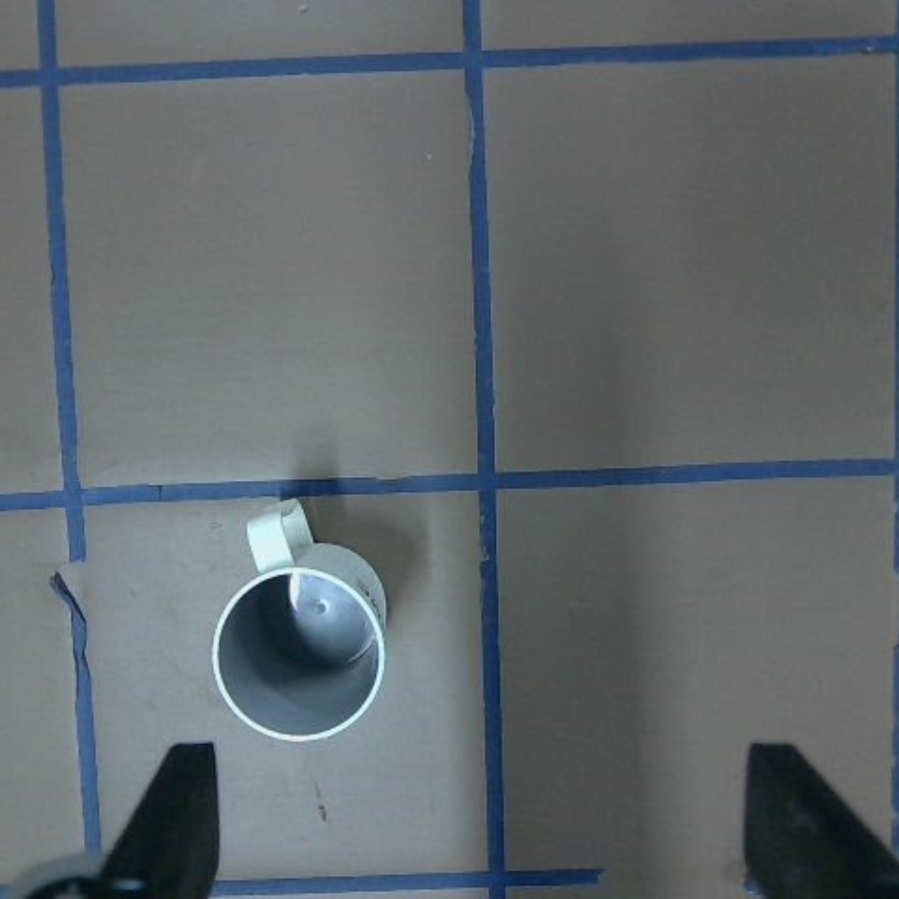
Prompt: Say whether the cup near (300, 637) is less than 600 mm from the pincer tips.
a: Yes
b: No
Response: a

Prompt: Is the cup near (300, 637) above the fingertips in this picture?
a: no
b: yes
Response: b

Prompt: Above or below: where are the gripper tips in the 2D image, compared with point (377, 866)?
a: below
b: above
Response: b

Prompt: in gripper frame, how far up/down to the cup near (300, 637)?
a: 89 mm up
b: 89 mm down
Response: b

